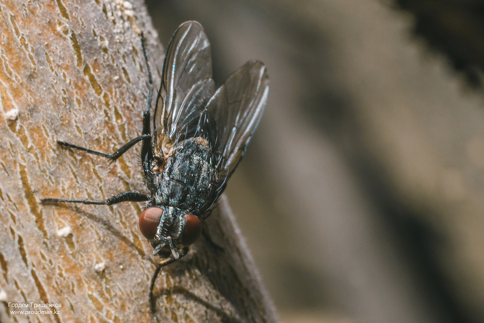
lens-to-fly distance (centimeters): 1.9
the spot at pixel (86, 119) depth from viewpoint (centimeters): 1.6
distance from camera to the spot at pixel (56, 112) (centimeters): 1.5
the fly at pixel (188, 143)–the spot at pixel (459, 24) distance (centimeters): 1.3
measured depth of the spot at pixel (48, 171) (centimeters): 1.5
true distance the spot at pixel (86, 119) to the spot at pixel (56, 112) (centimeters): 0.1
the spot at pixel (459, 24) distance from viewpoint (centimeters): 2.1
